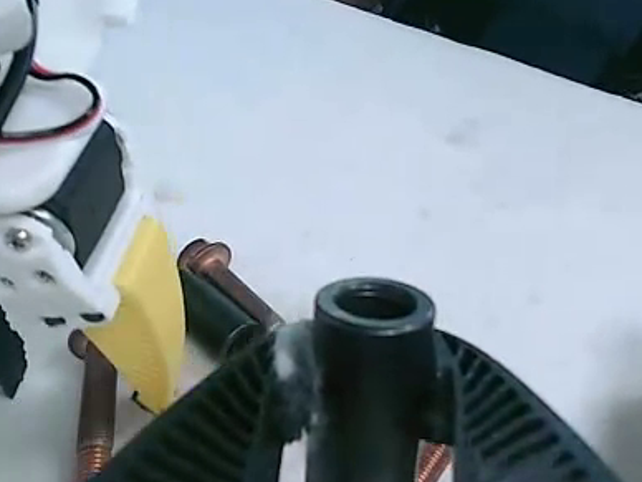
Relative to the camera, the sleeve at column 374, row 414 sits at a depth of 0.120 m.
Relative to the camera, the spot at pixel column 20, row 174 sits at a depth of 0.154 m.
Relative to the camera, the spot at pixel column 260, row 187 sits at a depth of 0.313 m.
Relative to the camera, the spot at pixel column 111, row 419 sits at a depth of 0.216 m.
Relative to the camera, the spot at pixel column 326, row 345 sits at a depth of 0.119 m.
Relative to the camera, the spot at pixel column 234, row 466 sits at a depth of 0.096 m.
